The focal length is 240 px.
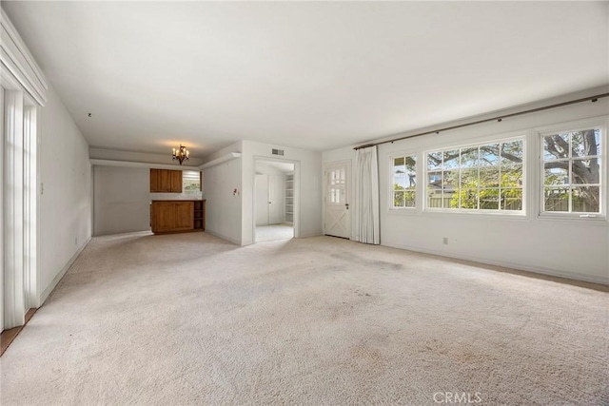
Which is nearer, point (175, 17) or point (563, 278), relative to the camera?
point (175, 17)

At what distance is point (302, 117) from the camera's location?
4258 mm

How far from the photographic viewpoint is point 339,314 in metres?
2.36

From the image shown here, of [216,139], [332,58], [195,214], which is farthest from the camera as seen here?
[195,214]

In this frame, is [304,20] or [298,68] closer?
[304,20]

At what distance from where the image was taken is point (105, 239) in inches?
257

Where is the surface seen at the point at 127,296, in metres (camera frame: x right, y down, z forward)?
(-2.02, 1.06, 2.78)

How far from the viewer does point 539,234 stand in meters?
3.65

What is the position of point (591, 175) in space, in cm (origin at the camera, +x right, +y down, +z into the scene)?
(394, -38, 335)

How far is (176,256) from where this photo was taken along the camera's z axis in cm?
469

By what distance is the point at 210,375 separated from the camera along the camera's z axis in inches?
60.9

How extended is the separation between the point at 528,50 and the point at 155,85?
404 cm

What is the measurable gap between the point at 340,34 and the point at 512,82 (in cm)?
237

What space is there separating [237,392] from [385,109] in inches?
156

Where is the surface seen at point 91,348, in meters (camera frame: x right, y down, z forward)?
(-1.58, 1.08, 1.81)

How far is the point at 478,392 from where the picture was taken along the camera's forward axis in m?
1.42

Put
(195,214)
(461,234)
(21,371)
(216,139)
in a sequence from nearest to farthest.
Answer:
(21,371) < (461,234) < (216,139) < (195,214)

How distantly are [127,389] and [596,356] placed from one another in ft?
10.3

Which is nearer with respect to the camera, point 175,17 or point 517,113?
point 175,17

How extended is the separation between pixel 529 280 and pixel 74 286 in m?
5.98

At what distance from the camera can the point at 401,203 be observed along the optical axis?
5.54m

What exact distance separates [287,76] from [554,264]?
453 centimetres

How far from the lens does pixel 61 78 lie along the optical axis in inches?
113
